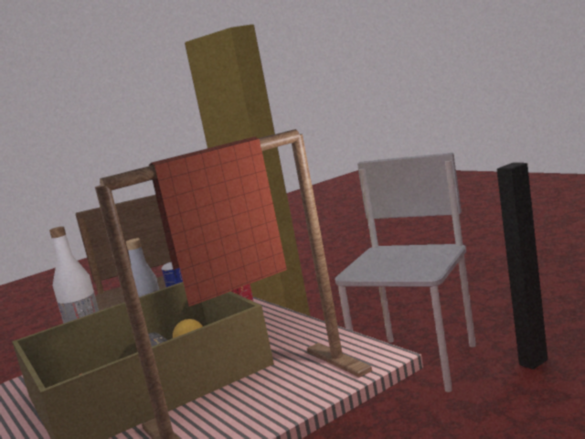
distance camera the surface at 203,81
The camera is 9 feet from the surface at 203,81.
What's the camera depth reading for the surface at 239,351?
It's about 4 feet away.
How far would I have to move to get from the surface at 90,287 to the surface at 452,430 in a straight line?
Looks like 5 feet.
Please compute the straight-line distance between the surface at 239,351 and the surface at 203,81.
Around 5 feet, point to point.
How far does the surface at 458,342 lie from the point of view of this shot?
It's about 9 feet away.
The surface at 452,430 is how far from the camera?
Its depth is about 7 feet.
